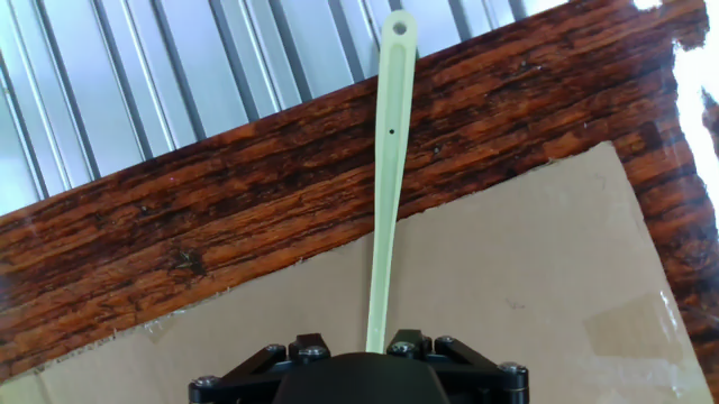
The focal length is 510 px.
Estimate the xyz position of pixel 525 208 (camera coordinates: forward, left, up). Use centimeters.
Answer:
(33.3, -10.6, 0.1)

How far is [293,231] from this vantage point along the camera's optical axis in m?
0.337

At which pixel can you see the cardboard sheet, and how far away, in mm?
(528,303), 334 mm

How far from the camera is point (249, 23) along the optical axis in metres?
0.335

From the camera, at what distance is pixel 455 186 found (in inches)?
13.25

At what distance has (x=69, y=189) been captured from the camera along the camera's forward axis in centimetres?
33.9

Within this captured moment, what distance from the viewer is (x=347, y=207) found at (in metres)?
0.336

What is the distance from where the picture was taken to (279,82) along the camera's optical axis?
1.102 ft

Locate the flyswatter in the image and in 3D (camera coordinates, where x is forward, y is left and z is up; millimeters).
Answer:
(387, 168), at (325, -15, 26)

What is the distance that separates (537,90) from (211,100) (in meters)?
0.214

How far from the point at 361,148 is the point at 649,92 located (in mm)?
192

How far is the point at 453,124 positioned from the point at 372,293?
0.405ft

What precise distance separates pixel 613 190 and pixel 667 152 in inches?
1.74

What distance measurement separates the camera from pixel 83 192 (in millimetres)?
339

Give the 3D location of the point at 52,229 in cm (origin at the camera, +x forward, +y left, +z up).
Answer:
(33.9, 20.8, -1.3)

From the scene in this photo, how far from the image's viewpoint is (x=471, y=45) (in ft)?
1.091
